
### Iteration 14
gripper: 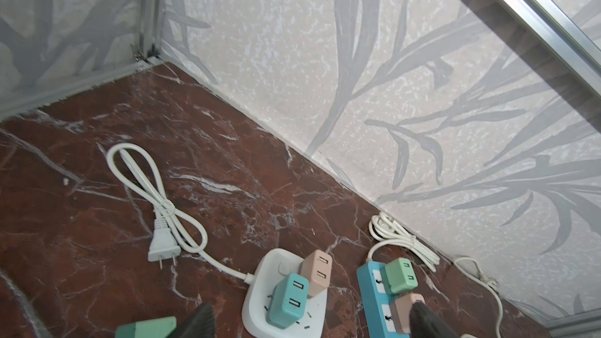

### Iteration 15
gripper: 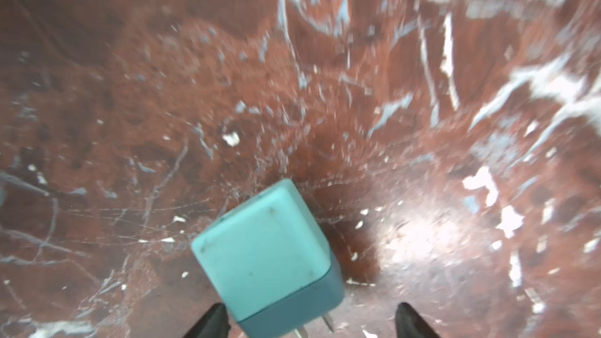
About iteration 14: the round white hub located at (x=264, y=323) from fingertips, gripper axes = left: 50 mm, down: 159 mm, forward: 108 mm
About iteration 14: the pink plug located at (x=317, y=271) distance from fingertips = 192 mm
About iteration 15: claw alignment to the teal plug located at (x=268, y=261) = left: 14 mm, up: 29 mm
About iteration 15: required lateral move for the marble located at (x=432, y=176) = right
